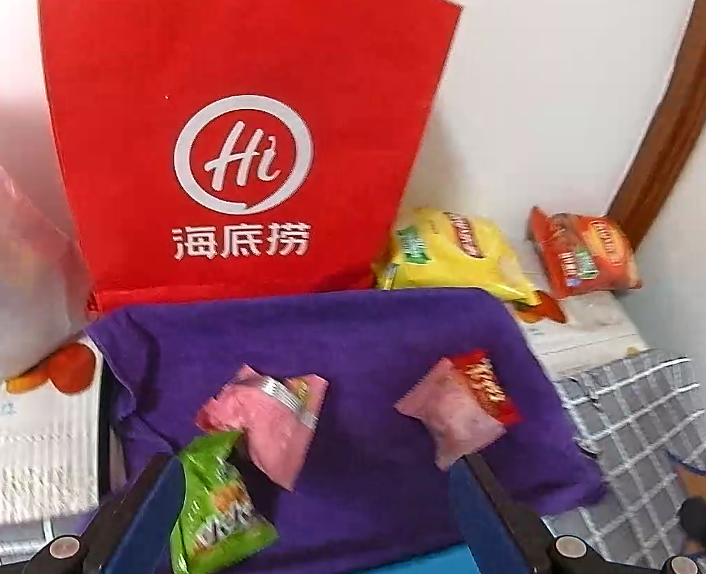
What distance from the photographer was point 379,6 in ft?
0.653

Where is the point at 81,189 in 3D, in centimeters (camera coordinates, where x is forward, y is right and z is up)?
(22.1, -16.2, 6.5)

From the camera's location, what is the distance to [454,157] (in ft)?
1.482

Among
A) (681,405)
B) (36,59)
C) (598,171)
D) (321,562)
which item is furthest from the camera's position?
(598,171)

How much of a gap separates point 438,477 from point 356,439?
2.58 inches

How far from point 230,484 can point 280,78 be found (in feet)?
0.727

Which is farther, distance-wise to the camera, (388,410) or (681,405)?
(681,405)

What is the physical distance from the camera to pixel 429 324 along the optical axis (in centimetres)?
37.8

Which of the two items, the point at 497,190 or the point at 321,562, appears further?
the point at 497,190

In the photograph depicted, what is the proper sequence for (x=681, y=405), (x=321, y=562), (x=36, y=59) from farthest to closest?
1. (x=681, y=405)
2. (x=36, y=59)
3. (x=321, y=562)

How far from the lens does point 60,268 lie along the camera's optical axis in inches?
10.87

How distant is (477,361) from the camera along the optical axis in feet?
1.138

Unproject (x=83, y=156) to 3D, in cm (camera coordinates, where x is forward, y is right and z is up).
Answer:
(20.8, -15.2, 8.1)

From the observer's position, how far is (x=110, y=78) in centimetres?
18.3

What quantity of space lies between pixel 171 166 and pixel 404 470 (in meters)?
0.252

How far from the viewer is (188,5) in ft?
0.562

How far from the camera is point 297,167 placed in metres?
0.264

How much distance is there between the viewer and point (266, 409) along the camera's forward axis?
0.232 metres

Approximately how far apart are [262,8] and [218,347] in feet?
0.794

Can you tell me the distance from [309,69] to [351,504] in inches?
10.43

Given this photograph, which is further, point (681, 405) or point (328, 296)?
point (681, 405)

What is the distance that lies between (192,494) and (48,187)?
28.9 cm

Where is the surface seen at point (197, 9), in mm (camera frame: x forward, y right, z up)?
(175, -73, 143)
